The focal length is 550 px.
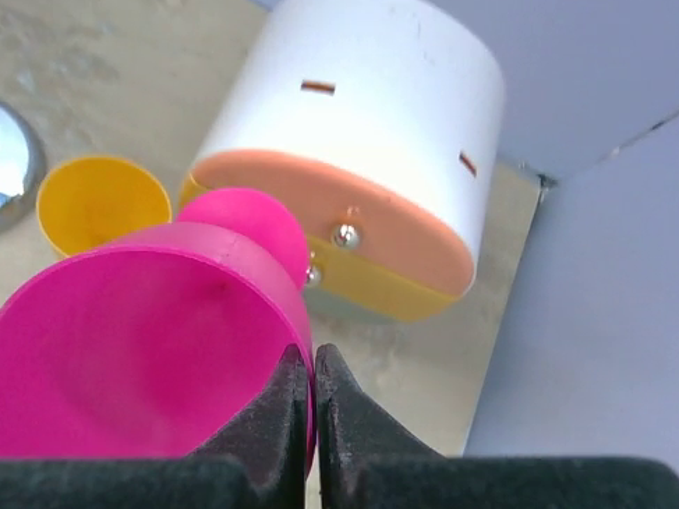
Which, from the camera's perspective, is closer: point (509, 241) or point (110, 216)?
point (110, 216)

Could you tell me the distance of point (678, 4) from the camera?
0.532 metres

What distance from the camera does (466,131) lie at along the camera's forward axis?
388 millimetres

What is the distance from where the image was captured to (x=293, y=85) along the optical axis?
14.24 inches

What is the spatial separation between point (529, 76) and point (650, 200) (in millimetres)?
194

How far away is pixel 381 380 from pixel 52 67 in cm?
46.5

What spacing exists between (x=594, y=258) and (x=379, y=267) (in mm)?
326

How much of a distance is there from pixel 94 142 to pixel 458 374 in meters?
0.455

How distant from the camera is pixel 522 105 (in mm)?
687

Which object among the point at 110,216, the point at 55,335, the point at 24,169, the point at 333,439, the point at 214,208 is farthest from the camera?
the point at 24,169

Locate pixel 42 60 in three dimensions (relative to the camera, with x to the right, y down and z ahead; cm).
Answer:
(-30.0, -19.6, 54.8)

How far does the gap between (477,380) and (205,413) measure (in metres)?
0.497

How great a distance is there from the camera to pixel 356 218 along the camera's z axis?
1.181ft

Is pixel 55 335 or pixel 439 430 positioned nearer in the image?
pixel 55 335

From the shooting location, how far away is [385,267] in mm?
405

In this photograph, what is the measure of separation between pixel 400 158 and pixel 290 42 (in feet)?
0.397

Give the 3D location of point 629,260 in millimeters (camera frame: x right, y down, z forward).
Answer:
(292, 6, 562)

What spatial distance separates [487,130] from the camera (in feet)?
1.354

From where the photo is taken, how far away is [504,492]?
1.26 inches

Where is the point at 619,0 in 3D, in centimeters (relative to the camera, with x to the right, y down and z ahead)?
(26.9, -24.3, 54.8)

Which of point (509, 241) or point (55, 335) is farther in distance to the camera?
point (509, 241)

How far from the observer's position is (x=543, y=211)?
0.771m

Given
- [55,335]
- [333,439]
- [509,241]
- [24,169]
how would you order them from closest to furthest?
[333,439] → [55,335] → [24,169] → [509,241]
